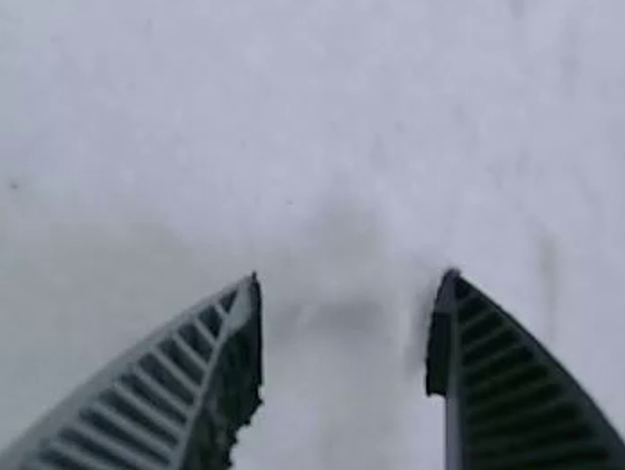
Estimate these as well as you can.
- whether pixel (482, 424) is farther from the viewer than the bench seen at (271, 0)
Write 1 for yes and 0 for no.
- 0
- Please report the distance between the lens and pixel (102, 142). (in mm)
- ~136 millimetres
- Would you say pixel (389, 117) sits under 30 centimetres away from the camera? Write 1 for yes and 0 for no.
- 1
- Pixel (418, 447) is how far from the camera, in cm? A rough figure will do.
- ~14 centimetres
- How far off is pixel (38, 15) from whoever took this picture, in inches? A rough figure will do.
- ~5 inches
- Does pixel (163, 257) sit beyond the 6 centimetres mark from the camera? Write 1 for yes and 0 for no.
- 1
